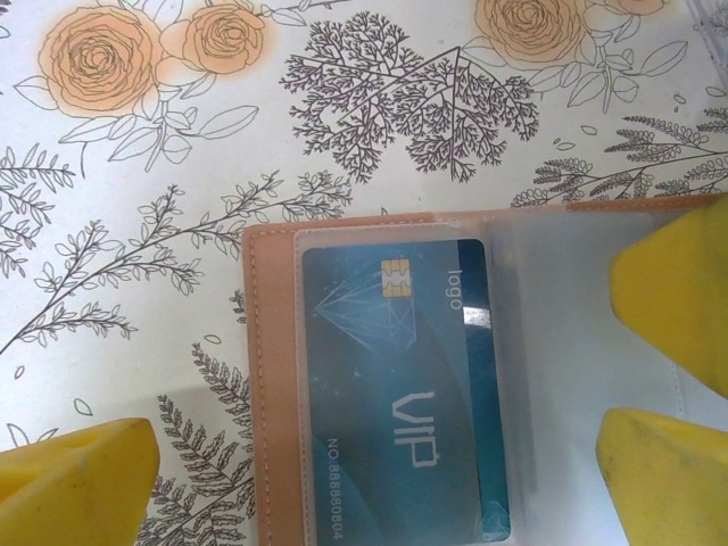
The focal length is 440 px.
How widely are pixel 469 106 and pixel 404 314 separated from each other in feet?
0.243

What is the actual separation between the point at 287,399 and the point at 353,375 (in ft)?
0.069

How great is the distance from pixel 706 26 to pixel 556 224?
0.310ft

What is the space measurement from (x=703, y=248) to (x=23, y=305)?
0.571 ft

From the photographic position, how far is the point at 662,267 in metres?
0.085

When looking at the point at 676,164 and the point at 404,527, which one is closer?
the point at 404,527

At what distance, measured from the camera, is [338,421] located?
12.8 cm

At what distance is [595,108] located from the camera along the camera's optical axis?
14.9 cm

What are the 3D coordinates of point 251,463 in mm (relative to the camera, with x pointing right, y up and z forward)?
(-34, -56, 130)

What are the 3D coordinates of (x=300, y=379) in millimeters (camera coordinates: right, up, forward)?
(-20, -31, 131)

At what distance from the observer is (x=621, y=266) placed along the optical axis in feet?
0.326

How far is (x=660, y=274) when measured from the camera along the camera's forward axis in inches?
3.38

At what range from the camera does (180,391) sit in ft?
0.435

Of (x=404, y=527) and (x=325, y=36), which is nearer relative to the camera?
(x=404, y=527)

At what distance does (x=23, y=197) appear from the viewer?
13.9 centimetres

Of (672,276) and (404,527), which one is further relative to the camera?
(404,527)

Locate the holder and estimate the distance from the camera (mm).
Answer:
(269, 374), 132 mm

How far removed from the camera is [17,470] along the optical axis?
7.2 centimetres
